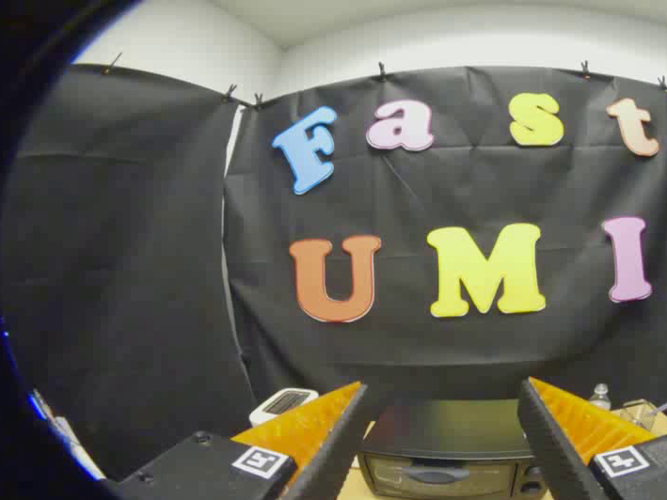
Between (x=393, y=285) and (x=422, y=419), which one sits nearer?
(x=422, y=419)

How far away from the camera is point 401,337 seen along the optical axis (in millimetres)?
849

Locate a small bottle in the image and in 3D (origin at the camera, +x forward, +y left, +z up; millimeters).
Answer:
(600,394), at (361, -486, -326)

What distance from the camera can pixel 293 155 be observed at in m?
1.135

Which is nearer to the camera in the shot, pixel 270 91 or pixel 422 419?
pixel 422 419

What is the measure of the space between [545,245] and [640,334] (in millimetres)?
452

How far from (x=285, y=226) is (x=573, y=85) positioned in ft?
4.067

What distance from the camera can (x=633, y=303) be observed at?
1.826ft

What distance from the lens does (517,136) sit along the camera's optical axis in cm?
81.1

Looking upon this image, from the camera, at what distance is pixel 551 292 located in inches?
27.22

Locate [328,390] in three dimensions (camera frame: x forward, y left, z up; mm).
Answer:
(907, 47, -507)

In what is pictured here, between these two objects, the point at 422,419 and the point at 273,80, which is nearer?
the point at 422,419

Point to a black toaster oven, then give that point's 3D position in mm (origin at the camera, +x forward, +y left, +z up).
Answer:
(451, 454), at (343, -145, -355)

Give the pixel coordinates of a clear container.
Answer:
(639,414)

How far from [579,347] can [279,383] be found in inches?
39.05

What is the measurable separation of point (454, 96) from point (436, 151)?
0.935ft

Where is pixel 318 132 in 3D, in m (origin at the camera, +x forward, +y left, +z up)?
(1.110, 0.091, 0.504)

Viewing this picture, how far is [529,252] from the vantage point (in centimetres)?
74.6

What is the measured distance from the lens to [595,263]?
63.7 centimetres

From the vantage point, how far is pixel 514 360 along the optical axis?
68.8 cm
